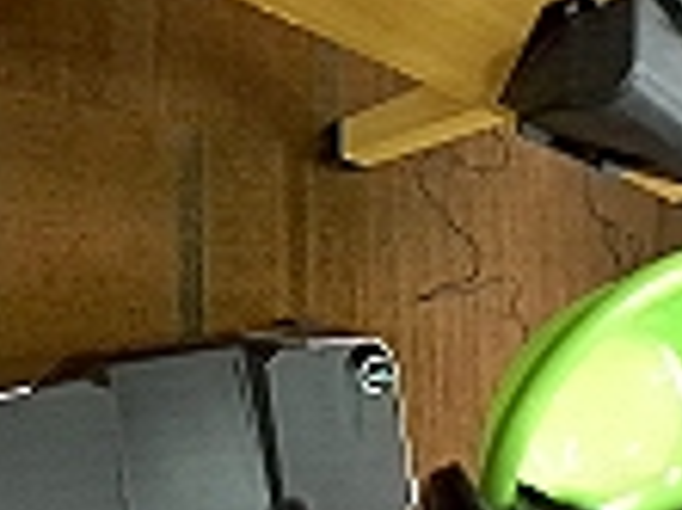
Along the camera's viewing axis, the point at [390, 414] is 857 mm out.
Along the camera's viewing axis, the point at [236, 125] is 1035 mm out.
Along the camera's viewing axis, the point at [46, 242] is 838 mm out.
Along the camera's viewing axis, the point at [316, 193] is 1138 mm out.
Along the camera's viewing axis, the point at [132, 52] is 926 mm out.
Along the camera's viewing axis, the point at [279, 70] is 1098 mm out.
